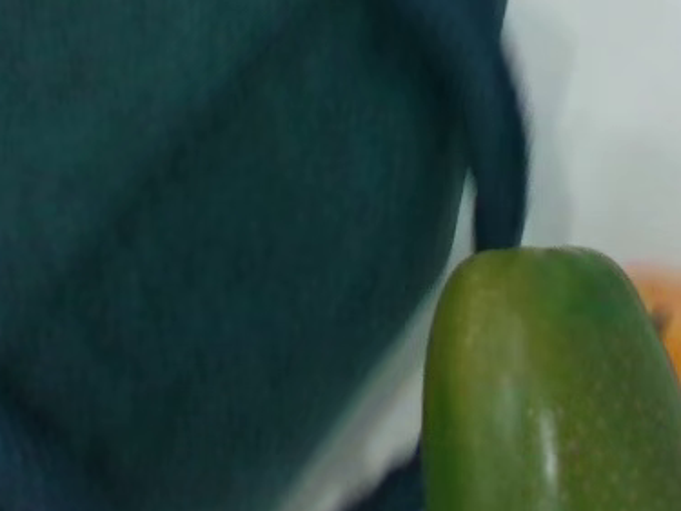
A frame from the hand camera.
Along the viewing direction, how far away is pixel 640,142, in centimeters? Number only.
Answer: 38.8
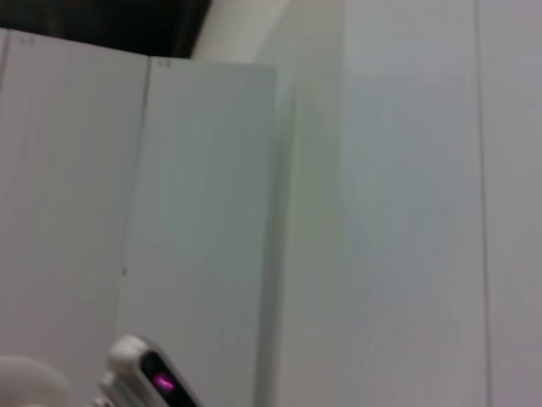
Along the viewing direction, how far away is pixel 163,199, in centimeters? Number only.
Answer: 136.6
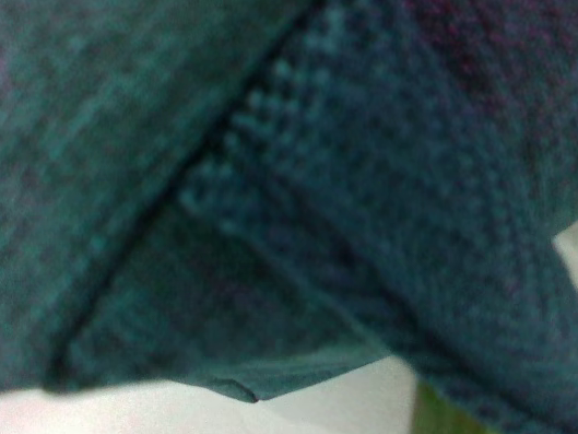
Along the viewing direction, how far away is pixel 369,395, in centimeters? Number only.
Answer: 21.3
